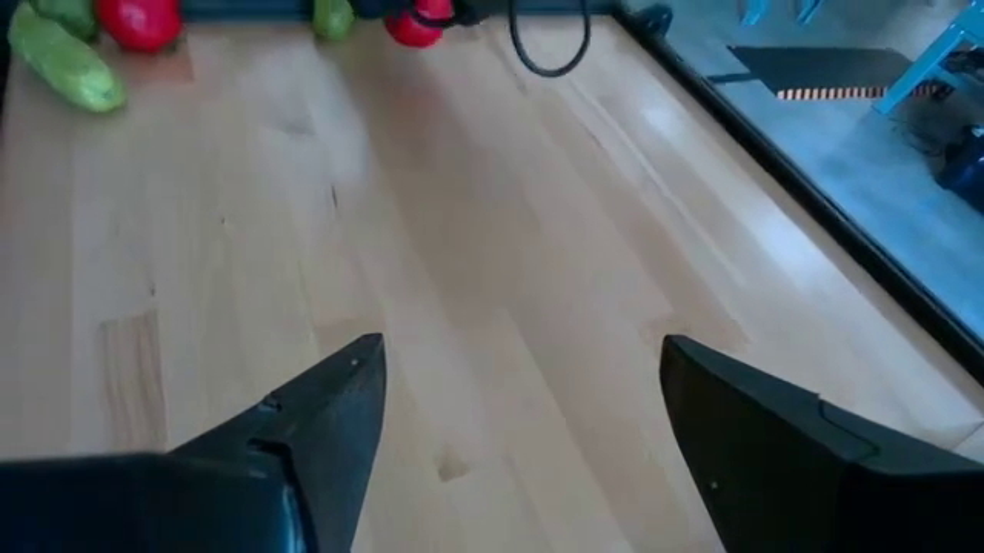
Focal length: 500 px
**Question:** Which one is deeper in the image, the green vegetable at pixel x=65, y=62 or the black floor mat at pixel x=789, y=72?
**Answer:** Between the black floor mat at pixel x=789, y=72 and the green vegetable at pixel x=65, y=62, the object deeper in the scene is the black floor mat.

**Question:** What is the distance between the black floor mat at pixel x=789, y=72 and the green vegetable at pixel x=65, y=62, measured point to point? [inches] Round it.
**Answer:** Going straight from the black floor mat at pixel x=789, y=72 to the green vegetable at pixel x=65, y=62 covers 133 inches.

